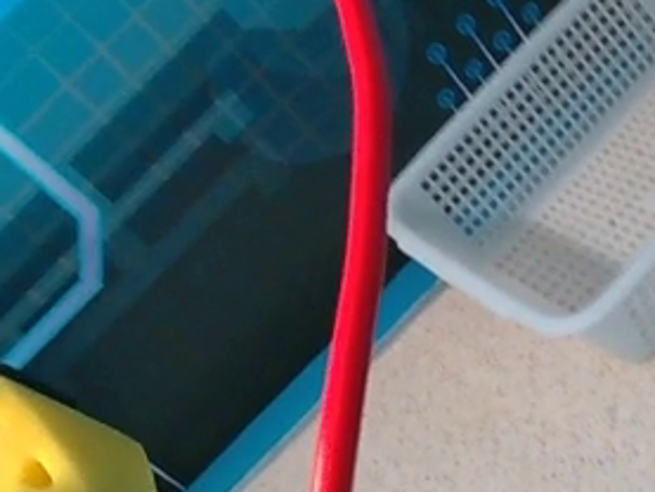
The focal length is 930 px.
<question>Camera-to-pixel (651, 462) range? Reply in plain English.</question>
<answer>The camera is 58.9 centimeters from pixel (651, 462).</answer>
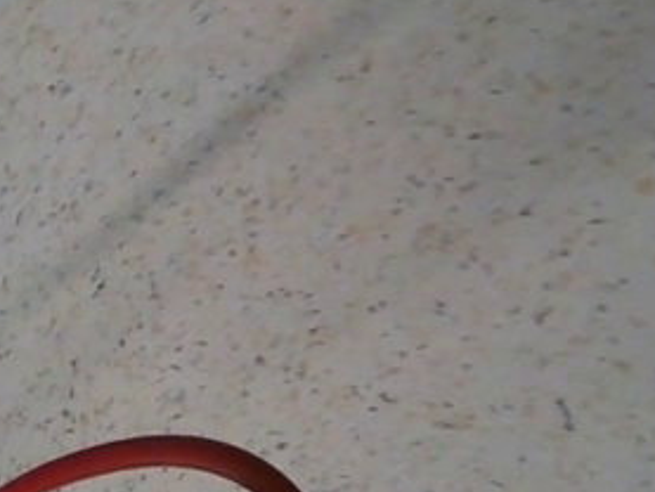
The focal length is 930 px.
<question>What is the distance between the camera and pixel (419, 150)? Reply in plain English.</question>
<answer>Close to 24.5 centimeters.</answer>
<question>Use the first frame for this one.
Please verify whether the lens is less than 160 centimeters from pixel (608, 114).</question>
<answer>yes</answer>
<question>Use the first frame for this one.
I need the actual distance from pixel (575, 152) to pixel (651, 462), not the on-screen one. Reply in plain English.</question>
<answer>About 30.1 centimeters apart.</answer>
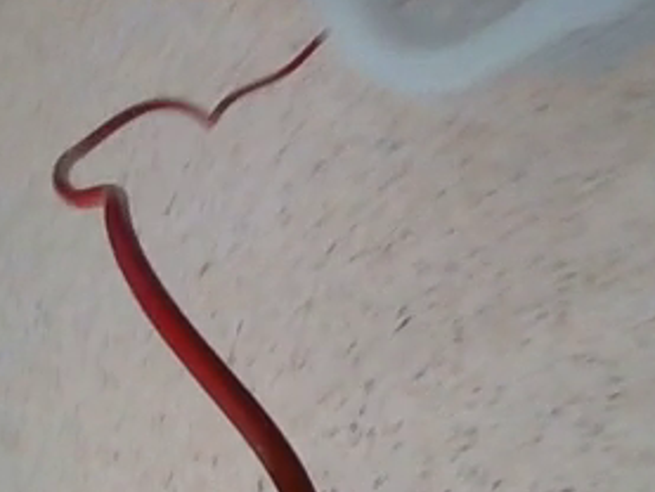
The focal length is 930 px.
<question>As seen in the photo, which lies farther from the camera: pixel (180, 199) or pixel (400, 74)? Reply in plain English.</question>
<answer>Pixel (180, 199) is more distant.</answer>
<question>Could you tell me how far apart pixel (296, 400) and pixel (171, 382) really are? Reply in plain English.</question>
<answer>Close to 6.7 centimeters.</answer>
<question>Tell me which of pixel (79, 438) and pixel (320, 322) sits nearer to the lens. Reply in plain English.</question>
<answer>Pixel (320, 322) is nearer the lens.</answer>
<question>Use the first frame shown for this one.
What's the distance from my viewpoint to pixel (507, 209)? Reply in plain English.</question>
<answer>It's about 79.4 centimeters away.</answer>
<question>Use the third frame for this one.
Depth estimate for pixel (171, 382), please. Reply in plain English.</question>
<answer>Roughly 39.9 centimeters.</answer>
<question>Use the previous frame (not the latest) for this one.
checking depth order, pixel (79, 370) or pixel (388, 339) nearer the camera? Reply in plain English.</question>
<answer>Pixel (388, 339), by the look of it.</answer>
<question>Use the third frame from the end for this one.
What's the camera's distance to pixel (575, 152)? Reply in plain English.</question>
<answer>The camera is 79.8 centimeters from pixel (575, 152).</answer>
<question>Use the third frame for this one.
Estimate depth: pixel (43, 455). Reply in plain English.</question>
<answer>Looks like 43.3 centimeters.</answer>
